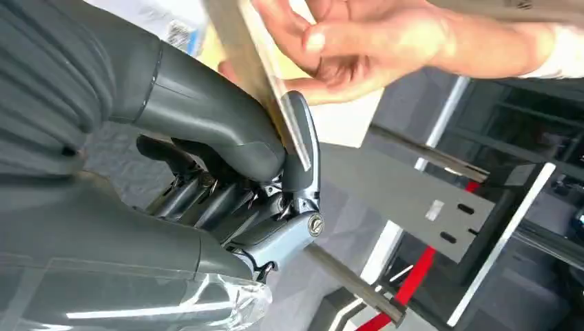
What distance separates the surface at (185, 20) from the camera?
It's roughly 25.6 centimeters from the lens.
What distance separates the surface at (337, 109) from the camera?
It's roughly 49.7 centimeters from the lens.
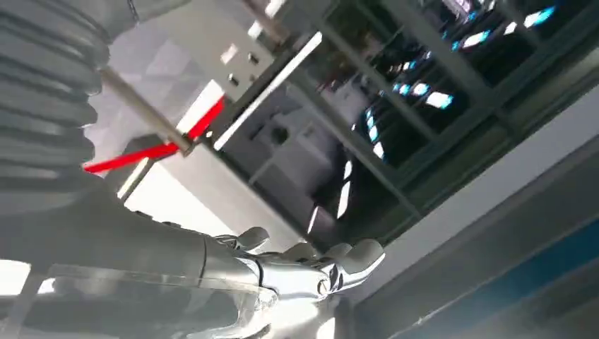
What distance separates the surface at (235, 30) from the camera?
It's roughly 99.5 centimeters from the lens.
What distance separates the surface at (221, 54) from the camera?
It's roughly 99.8 centimeters from the lens.
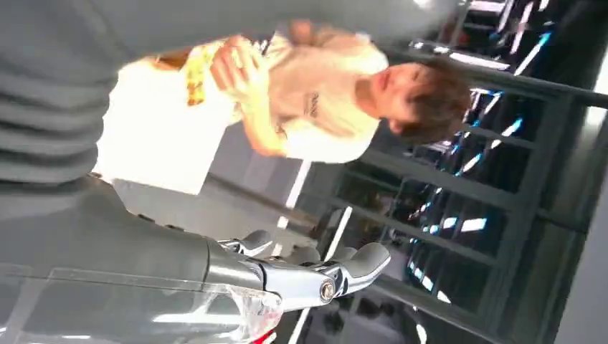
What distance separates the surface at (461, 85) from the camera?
It's roughly 71.6 centimeters from the lens.
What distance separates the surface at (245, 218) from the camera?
It's roughly 119.6 centimeters from the lens.
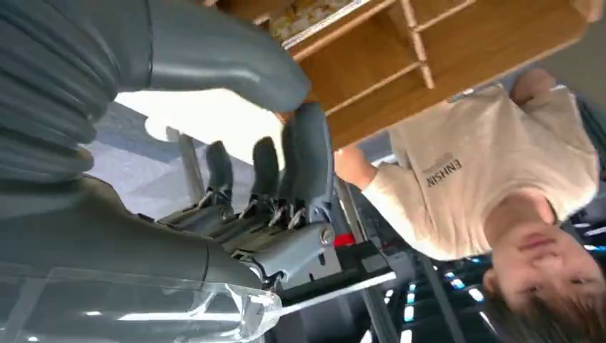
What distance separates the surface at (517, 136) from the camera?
It's roughly 65.8 centimeters from the lens.
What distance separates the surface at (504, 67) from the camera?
It's roughly 19.4 centimeters from the lens.
